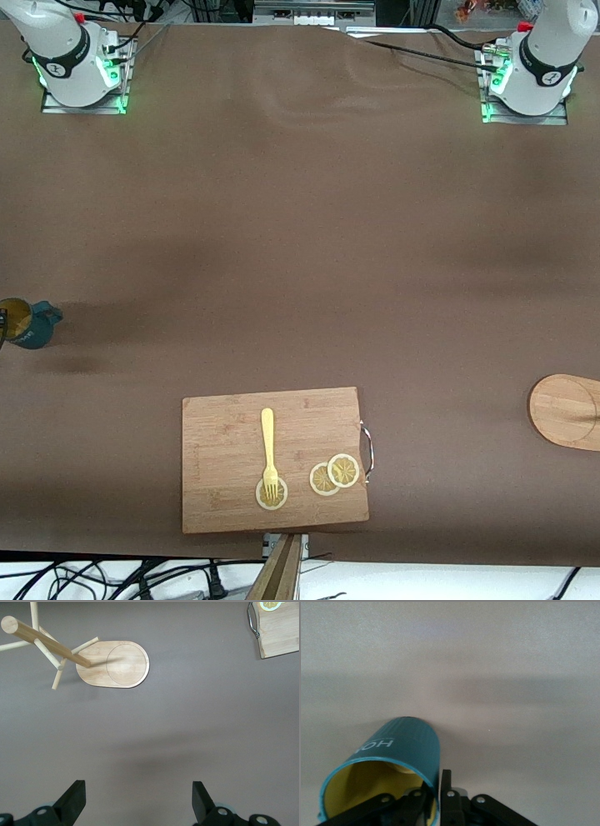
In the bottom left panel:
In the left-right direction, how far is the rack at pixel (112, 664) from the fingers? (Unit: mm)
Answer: Left: 104 mm
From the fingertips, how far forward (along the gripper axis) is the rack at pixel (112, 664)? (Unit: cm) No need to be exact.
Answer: Roughly 38 cm
